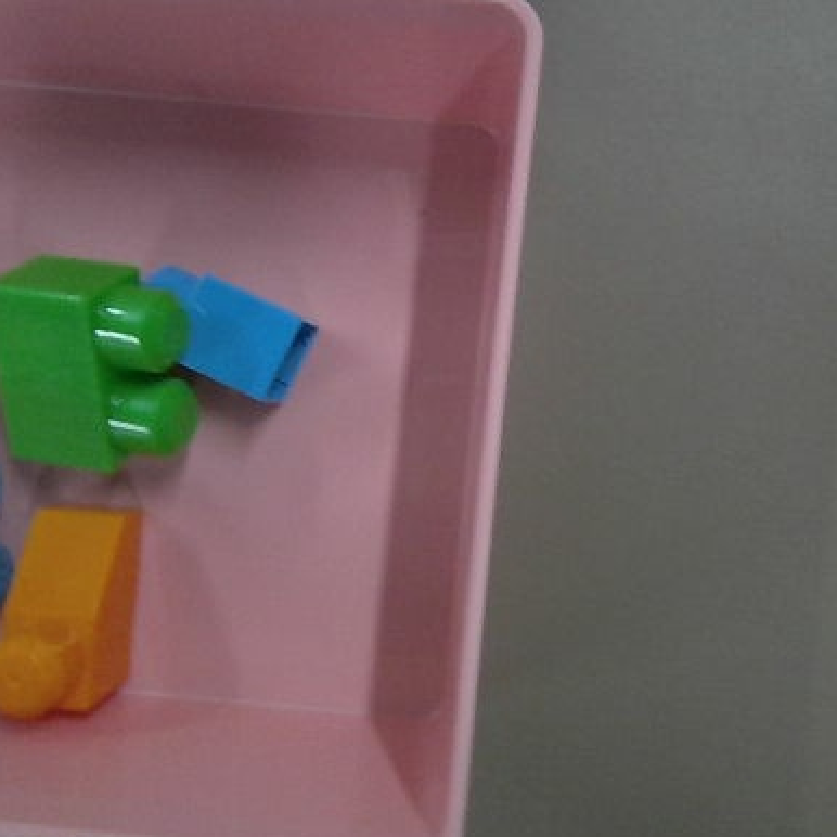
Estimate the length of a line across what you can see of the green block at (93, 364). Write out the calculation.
True span ≈ 7.1 cm
Opposite edges: (76, 261), (112, 471)
Apparent span = √((112 − 76)² + (471 − 261)²) = 213 px
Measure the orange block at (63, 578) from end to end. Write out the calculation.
True span ≈ 6.7 cm
Opposite edges: (51, 710), (70, 507)
Apparent span = √((70 − 51)² + (710 − 507)²) = 204 px
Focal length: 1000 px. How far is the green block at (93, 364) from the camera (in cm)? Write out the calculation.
Distance from the camera = focal length × true span / apparent span = 1000 × 7.1 / 213 = 33.3 cm
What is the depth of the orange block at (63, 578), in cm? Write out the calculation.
Distance from the camera = focal length × true span / apparent span = 1000 × 6.7 / 204 = 32.8 cm
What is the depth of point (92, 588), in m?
0.340
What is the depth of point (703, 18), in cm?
38.0
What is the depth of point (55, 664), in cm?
32.3
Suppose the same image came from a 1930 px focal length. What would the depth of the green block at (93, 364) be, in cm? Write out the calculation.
Distance from the camera = focal length × true span / apparent span = 1930 × 7.1 / 213 = 64.3 cm
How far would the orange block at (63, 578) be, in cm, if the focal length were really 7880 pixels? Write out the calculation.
Distance from the camera = focal length × true span / apparent span = 7880 × 6.7 / 204 = 258.8 cm
